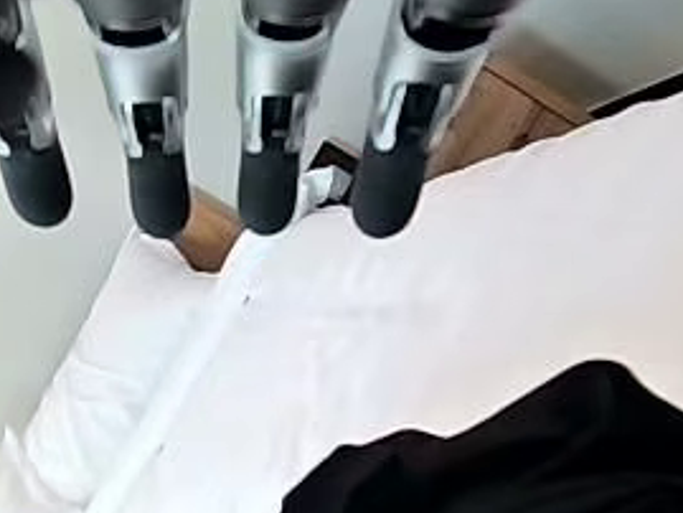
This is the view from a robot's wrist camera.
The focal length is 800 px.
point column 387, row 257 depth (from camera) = 63.5 cm
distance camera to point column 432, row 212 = 61.0 cm
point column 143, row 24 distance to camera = 13.2 cm
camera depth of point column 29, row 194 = 16.8 cm
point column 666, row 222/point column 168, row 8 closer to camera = Point column 168, row 8
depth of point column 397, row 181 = 16.5 cm
